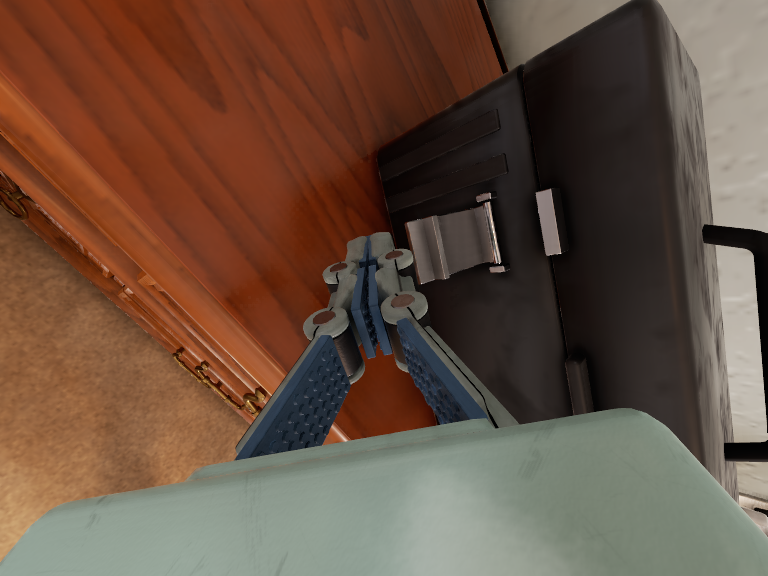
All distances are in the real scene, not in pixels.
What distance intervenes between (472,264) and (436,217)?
0.147ft

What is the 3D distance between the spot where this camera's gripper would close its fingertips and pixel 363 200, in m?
0.11

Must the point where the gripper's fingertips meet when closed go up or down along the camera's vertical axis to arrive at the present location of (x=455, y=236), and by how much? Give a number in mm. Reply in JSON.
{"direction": "up", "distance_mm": 21}

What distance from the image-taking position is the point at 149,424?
2.555ft

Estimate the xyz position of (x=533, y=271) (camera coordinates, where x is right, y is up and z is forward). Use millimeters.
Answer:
(89, 10, 195)

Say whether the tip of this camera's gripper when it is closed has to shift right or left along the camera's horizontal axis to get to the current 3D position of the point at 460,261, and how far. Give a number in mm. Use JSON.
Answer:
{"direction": "right", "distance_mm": 53}

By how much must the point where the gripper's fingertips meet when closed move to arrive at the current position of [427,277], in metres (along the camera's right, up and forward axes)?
(0.030, -0.004, 0.017)

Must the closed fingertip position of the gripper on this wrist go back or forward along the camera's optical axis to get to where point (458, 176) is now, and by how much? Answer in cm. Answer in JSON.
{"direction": "forward", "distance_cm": 4.2}

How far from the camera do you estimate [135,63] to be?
0.540 feet

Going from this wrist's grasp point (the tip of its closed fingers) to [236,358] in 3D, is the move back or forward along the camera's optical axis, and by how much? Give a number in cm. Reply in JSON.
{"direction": "forward", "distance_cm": 3.0}

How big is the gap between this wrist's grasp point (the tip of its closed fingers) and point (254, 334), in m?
0.09

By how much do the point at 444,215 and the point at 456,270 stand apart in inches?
1.33

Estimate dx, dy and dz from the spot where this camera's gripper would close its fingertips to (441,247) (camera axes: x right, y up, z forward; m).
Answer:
(0.037, 0.012, 0.012)

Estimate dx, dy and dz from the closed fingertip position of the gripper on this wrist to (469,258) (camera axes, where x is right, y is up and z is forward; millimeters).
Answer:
(59, 8, 35)

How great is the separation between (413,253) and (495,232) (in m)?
0.06

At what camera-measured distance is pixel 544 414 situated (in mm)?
215

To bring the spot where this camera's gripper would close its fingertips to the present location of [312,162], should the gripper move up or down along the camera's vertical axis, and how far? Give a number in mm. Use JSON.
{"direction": "up", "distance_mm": 78}

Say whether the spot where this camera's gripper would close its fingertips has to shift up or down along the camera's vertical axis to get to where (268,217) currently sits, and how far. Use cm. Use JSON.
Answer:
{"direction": "up", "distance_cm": 3.4}

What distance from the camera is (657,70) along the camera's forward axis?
0.14 m

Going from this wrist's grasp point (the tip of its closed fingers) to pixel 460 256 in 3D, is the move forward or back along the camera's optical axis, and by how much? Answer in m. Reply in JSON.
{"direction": "forward", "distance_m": 0.031}
